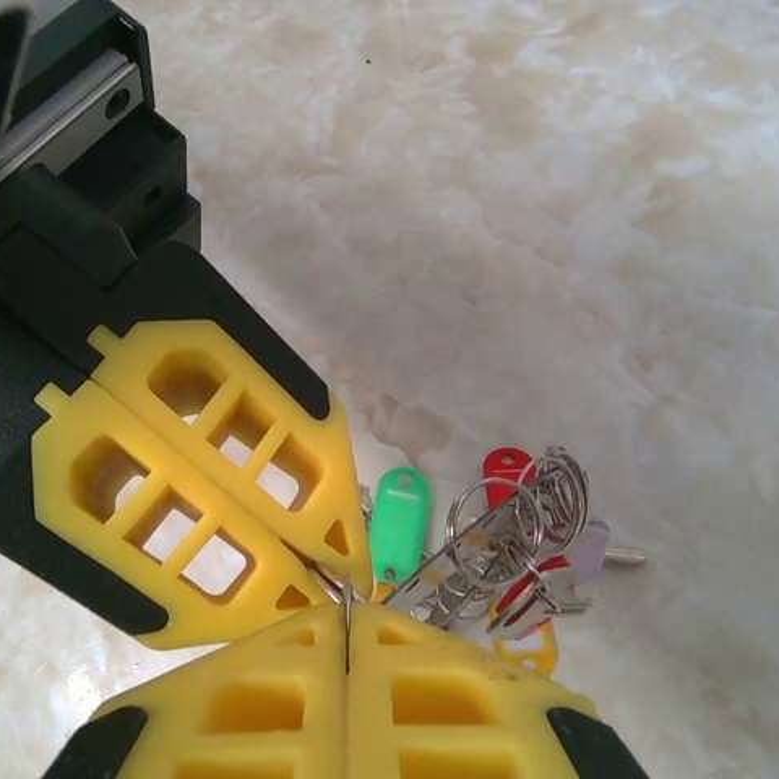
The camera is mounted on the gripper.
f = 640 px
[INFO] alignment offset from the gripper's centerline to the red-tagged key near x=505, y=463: 0.068 m to the right, then 0.073 m down
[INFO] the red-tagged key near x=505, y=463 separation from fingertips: 0.193 m
